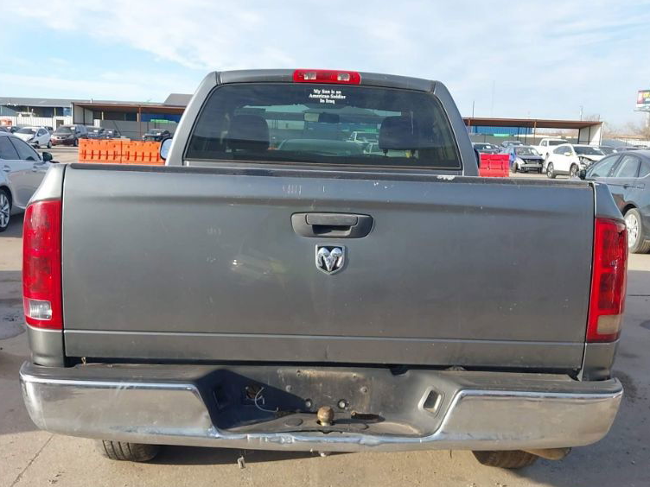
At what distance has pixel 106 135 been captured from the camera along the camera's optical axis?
57.6 meters

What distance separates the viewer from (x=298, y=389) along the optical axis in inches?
109

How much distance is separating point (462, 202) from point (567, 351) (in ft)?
2.45

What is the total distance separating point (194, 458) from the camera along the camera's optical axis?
142 inches

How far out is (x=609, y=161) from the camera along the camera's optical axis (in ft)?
38.2

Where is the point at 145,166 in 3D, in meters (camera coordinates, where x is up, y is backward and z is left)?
(0.31, -2.69, 0.71)

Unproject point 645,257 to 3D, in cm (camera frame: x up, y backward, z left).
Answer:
(-22, -1013, -488)

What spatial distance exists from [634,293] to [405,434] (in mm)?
5973

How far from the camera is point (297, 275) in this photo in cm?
259

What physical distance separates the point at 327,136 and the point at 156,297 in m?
1.89

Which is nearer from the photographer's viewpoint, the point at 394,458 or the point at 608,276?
the point at 608,276

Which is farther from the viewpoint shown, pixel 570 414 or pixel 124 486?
pixel 124 486

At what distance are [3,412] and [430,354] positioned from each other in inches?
112

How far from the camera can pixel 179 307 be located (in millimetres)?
2622

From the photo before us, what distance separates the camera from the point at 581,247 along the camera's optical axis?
2596 millimetres

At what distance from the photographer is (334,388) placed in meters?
2.76

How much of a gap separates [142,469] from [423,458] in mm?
1504

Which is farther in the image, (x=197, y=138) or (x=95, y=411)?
(x=197, y=138)

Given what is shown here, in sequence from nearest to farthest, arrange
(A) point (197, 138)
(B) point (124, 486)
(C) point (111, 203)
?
(C) point (111, 203)
(B) point (124, 486)
(A) point (197, 138)

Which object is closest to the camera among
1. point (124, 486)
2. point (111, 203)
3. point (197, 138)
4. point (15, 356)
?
point (111, 203)

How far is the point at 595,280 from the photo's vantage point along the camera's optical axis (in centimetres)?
263

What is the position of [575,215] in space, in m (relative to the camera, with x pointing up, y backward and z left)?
(0.11, -2.60, -0.97)

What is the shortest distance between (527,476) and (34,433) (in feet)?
9.11
